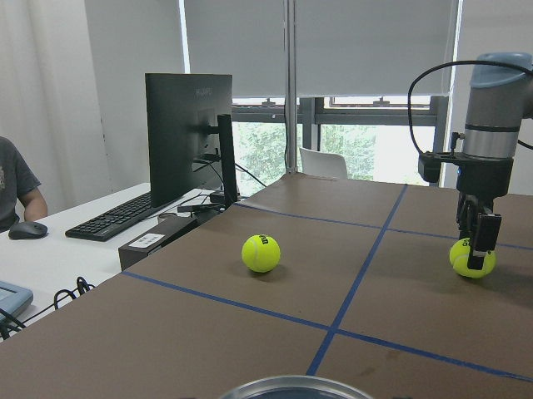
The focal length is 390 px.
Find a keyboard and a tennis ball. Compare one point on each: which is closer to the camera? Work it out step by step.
Keyboard: at (110, 224), depth ≈ 117.2 cm
Tennis ball: at (261, 253), depth ≈ 67.1 cm
Comparison: 67.1 < 117.2
Closer to the camera: tennis ball
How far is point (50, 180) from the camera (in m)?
2.367
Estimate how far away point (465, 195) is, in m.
0.610
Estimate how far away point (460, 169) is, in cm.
60.3
